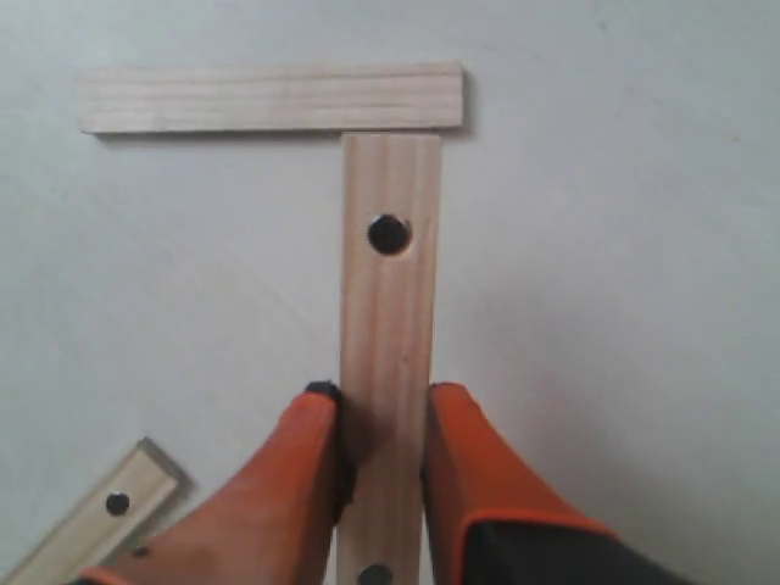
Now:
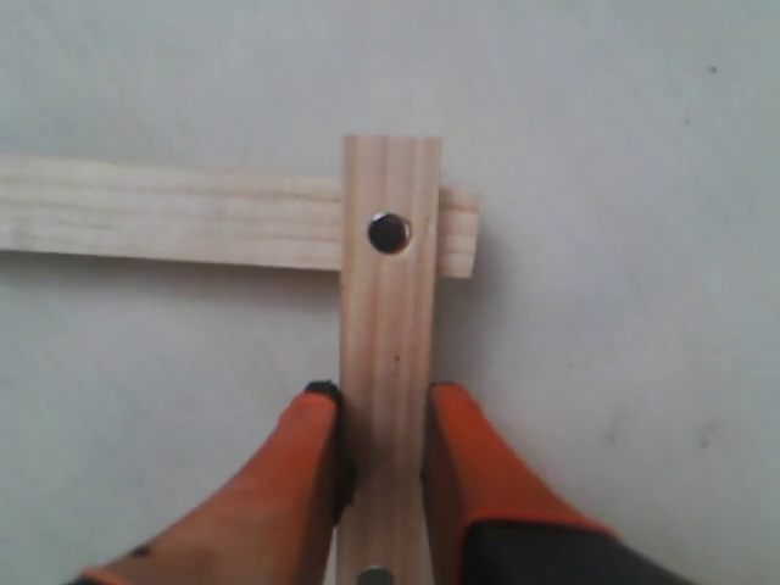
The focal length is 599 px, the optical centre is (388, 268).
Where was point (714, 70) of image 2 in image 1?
out of view
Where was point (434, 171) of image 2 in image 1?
moved
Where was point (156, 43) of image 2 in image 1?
[533, 305]
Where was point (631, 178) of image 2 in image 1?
out of view
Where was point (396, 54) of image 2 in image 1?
[699, 267]
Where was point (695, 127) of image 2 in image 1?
out of view
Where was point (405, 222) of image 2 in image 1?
moved
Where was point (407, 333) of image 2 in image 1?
moved
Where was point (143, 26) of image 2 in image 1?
[522, 297]
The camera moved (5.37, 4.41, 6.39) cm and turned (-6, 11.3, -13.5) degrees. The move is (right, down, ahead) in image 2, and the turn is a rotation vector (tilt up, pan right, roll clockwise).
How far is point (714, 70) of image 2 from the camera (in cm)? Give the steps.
Match in image 1: out of view, so can't triangulate
Depth ~ 14.2 cm
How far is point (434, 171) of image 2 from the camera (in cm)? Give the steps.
Match in image 1: it moved, so can't triangulate
Depth ~ 10.1 cm
